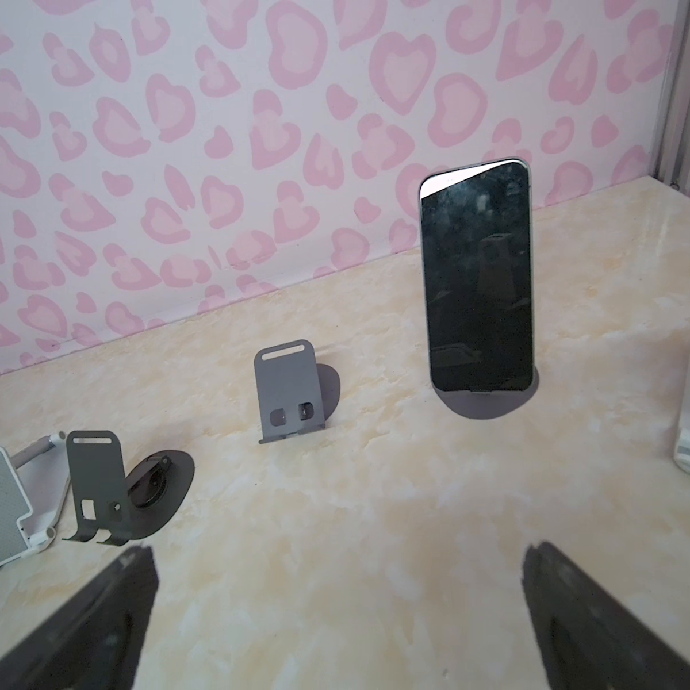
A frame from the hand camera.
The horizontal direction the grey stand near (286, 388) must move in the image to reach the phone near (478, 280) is right.
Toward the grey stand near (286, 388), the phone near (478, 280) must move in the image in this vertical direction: down.
